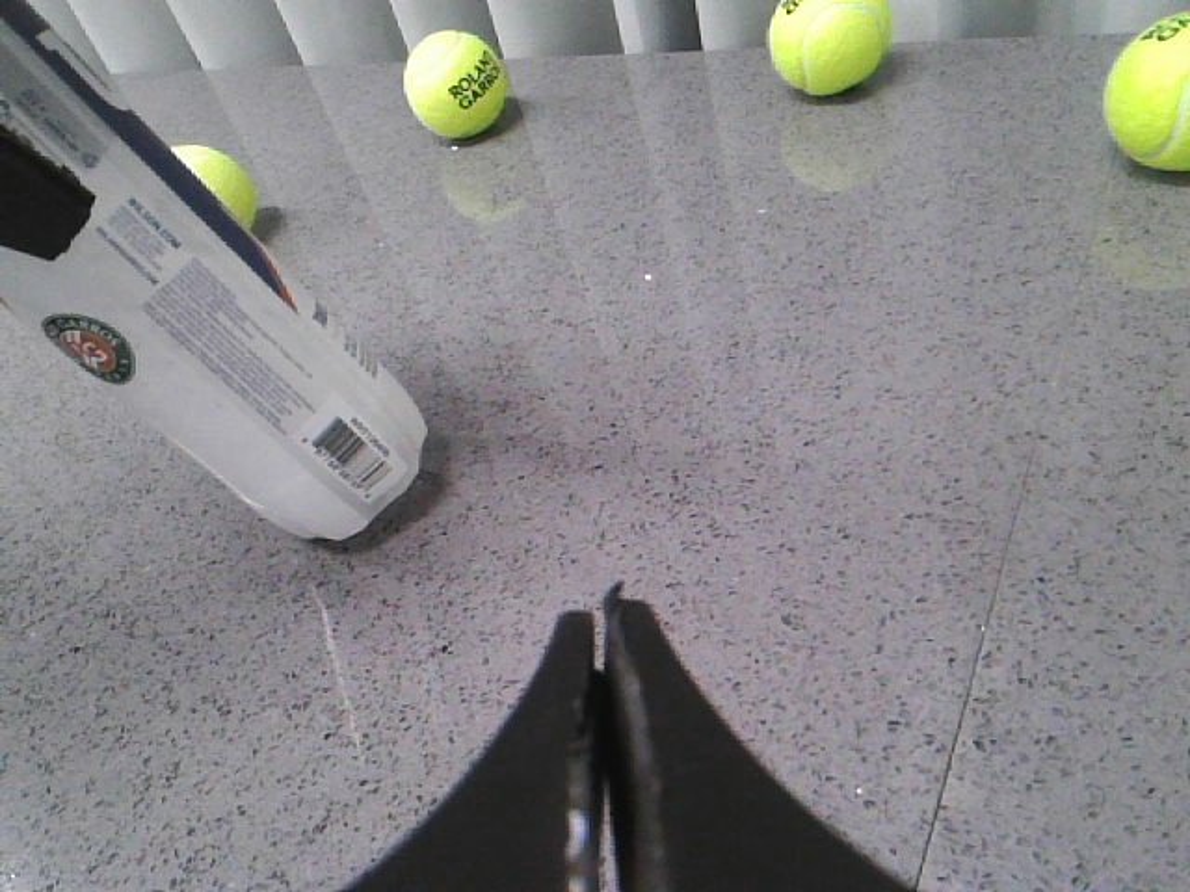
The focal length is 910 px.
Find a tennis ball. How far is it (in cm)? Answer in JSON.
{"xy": [828, 45], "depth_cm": 49.1}
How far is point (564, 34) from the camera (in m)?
0.690
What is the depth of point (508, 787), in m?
0.075
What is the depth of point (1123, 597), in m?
0.259
